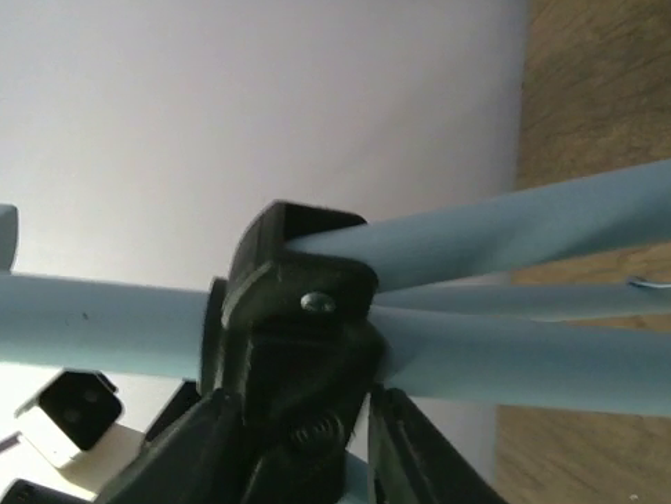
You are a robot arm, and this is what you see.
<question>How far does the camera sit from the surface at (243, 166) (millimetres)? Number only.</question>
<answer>678</answer>
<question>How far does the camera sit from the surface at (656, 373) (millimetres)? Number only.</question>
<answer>104</answer>
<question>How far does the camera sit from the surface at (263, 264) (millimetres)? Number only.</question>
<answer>84</answer>
